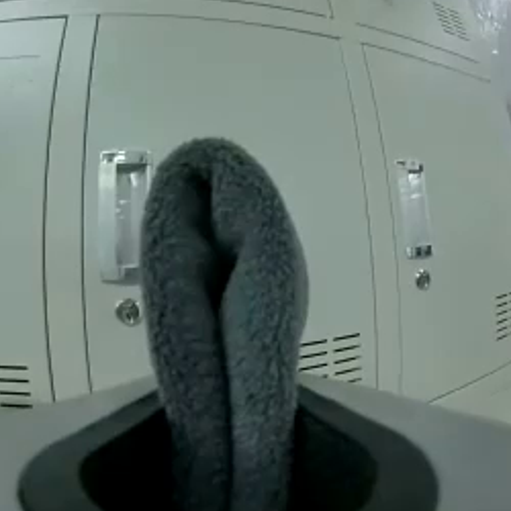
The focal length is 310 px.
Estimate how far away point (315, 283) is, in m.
0.27
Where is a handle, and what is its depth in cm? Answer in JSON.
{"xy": [127, 170], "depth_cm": 24.5}
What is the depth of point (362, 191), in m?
0.29
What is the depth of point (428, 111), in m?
0.33
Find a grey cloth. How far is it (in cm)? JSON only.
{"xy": [221, 250], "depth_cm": 8.0}
